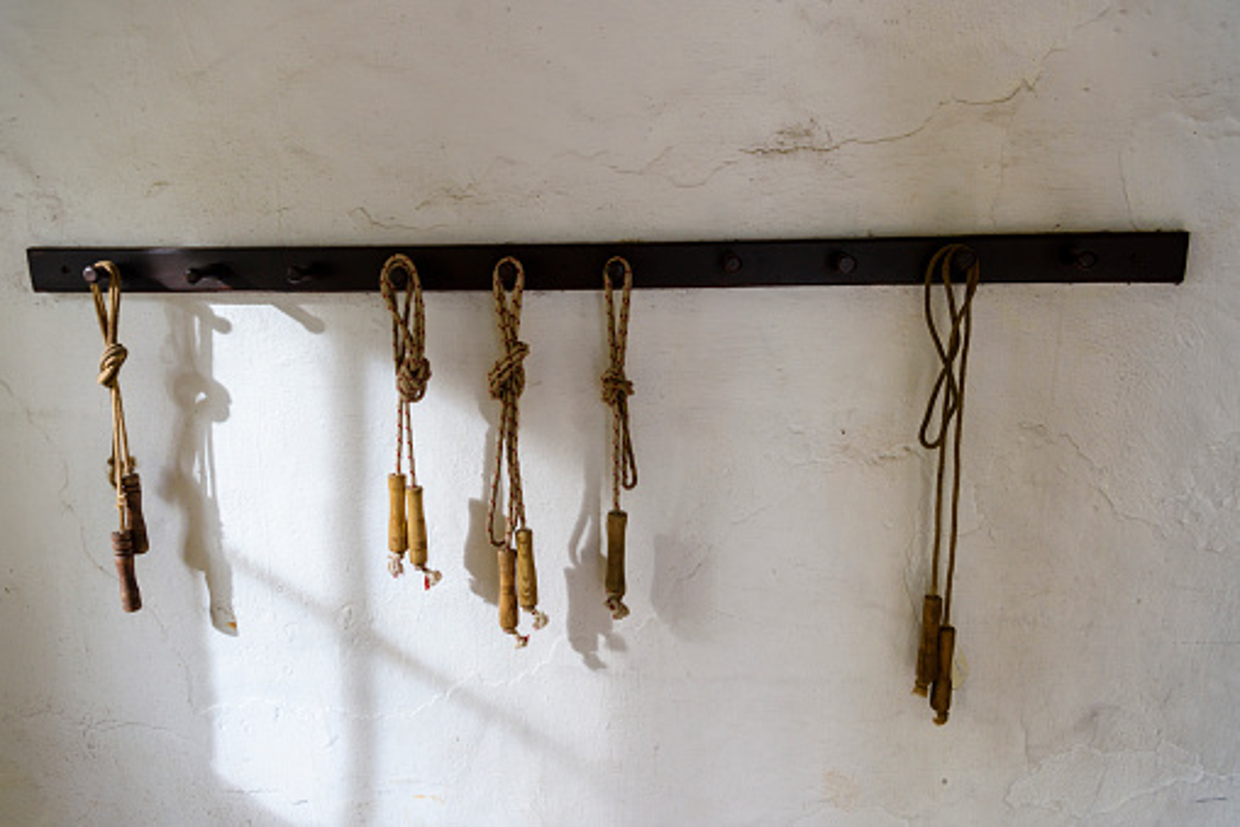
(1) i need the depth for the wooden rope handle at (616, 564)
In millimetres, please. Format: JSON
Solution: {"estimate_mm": 1229}
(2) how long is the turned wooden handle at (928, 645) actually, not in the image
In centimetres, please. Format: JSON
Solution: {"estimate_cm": 12}
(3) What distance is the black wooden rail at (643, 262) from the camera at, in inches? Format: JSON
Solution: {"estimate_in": 47}
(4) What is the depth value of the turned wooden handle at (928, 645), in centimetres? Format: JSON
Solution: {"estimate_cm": 124}
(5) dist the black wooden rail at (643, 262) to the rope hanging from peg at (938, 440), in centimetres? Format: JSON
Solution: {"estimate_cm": 41}
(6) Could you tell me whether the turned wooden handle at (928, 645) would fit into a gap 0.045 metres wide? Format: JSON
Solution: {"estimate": true}
